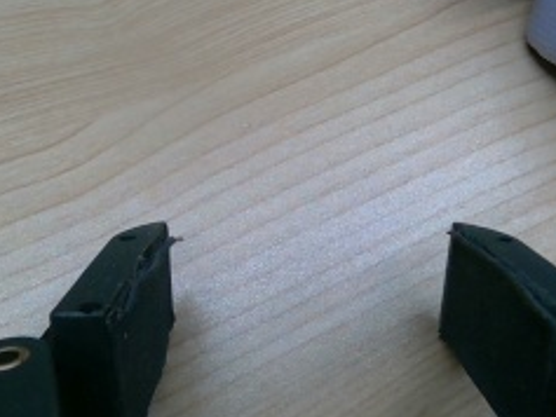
Is the point at 224,254 less than 0.07 m out from the lens? (yes/no)
=> no
Range to the point at 80,71?
=> about 0.147 m
how far is the point at 80,71 from the point at 437,92 in real life
=> about 0.102 m
What's the depth to the point at 437,92?
=> about 0.146 m
From the camera, how far is the point at 76,183?
=> about 0.125 m
Estimate depth: the point at 144,174.
=> about 0.128 m
Estimate, in the real 3D scene, the distance from the point at 451,174 to the point at 76,183.
=> about 0.094 m
